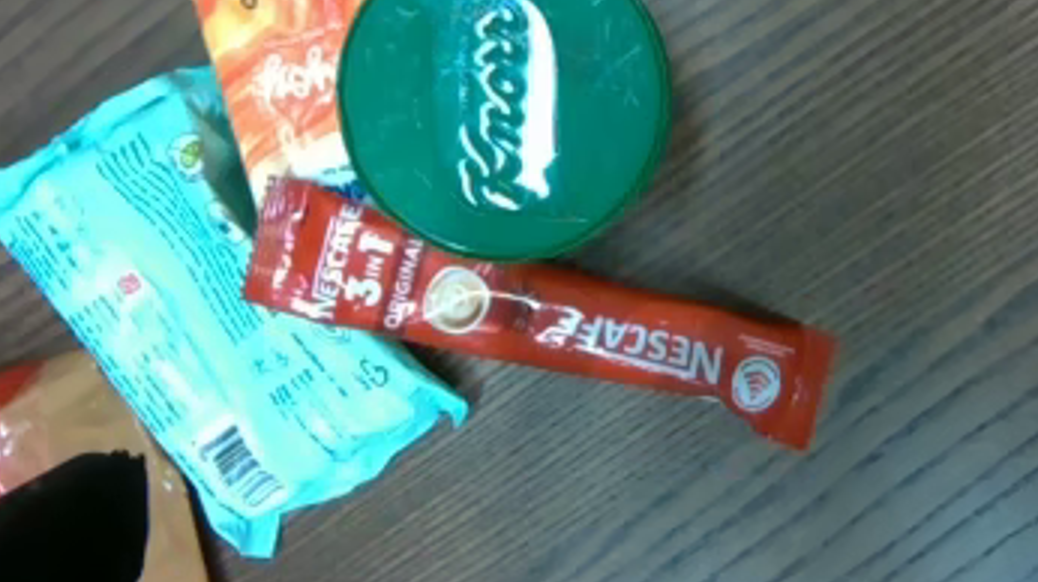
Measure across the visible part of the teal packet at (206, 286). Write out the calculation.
Physical size ≈ 12.3 cm
Edges: (82, 120), (355, 486)
Size in pixels = √((355 − 82)² + (486 − 120)²) = 457 px
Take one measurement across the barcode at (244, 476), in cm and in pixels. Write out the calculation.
Physical size ≈ 2.1 cm
Edges: (216, 438), (263, 500)
Size in pixels = √((263 − 216)² + (500 − 438)²) = 78 px
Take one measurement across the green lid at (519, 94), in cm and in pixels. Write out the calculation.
Physical size ≈ 6.5 cm
Edges: (340, 94), (667, 94)
Size in pixels = 667 − 340 = 327 px
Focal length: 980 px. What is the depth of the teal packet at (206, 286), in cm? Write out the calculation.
Depth = focal length × physical size ÷ size in pixels = 980 × 12.3 ÷ 457 = 26.4 cm
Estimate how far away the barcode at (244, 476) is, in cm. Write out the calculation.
Depth = focal length × physical size ÷ size in pixels = 980 × 2.1 ÷ 78 = 26.4 cm
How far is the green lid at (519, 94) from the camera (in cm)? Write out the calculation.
Depth = focal length × physical size ÷ size in pixels = 980 × 6.5 ÷ 327 = 19.5 cm
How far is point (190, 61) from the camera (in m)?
0.278
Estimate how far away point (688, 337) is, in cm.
25.7
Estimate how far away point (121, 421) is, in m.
0.267
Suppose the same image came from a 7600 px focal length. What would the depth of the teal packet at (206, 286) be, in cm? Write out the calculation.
Depth = focal length × physical size ÷ size in pixels = 7600 × 12.3 ÷ 457 = 204.6 cm
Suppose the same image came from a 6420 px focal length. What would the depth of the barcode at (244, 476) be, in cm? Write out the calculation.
Depth = focal length × physical size ÷ size in pixels = 6420 × 2.1 ÷ 78 = 172.8 cm
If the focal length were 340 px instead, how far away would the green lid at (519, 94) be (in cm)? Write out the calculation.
Depth = focal length × physical size ÷ size in pixels = 340 × 6.5 ÷ 327 = 6.8 cm
